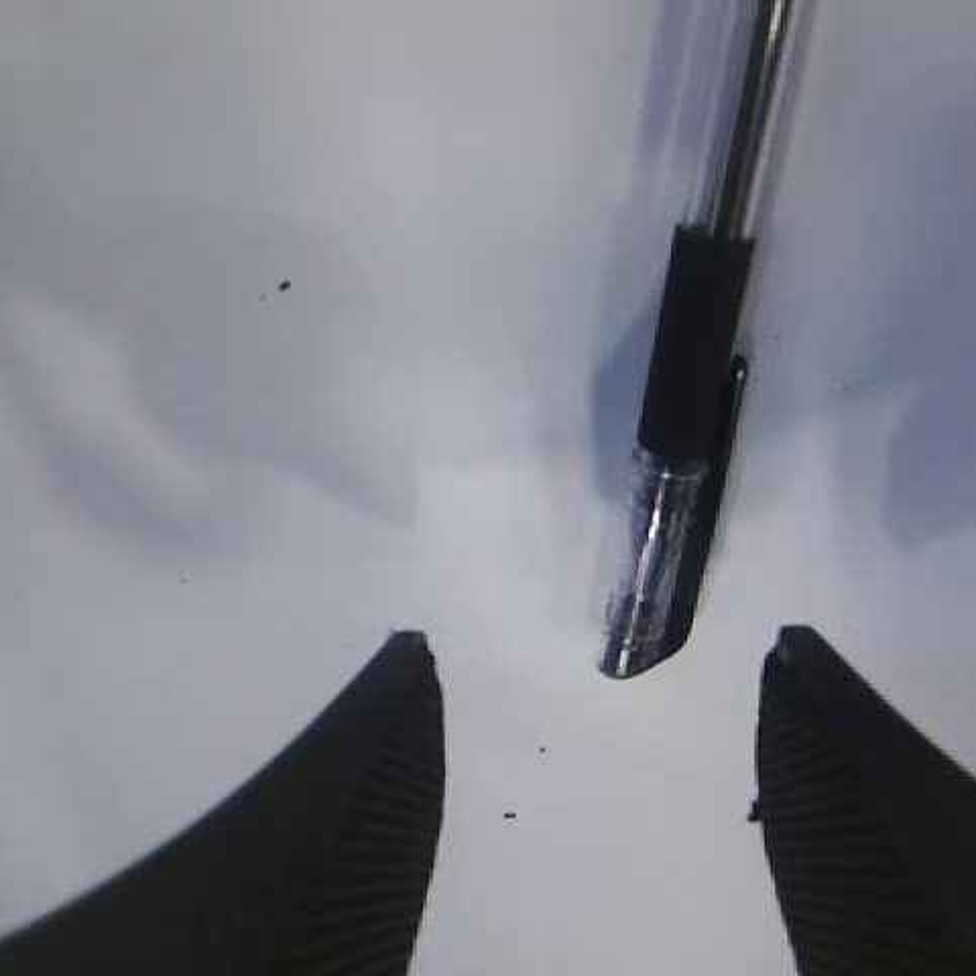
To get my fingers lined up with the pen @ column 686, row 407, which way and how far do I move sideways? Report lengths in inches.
0.5 in to the right.
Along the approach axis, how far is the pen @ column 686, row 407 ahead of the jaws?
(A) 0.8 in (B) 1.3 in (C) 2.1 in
(A) 0.8 in
